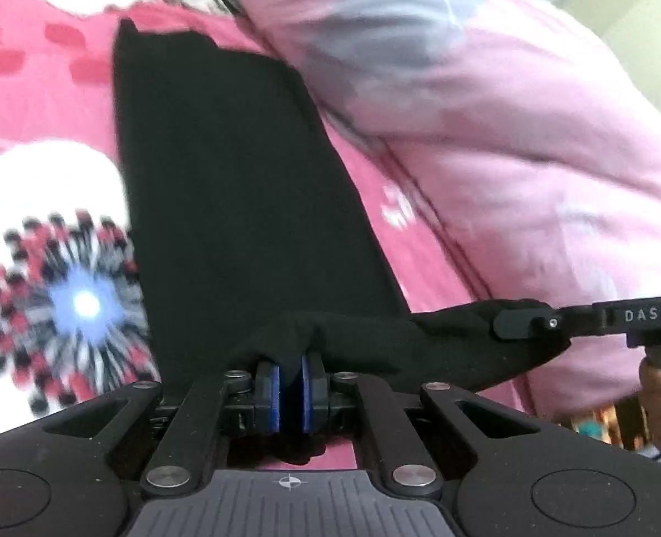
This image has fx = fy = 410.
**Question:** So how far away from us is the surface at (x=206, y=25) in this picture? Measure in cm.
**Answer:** Approximately 43.3 centimeters

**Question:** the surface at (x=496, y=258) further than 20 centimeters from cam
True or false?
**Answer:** True

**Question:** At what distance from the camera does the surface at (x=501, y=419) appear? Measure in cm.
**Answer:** Approximately 7.9 centimeters

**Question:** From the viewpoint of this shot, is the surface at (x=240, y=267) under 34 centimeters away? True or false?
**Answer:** True

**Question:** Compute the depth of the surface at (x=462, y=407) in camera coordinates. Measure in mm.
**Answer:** Approximately 88 millimeters

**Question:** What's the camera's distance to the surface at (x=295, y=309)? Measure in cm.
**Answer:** Approximately 26.7 centimeters

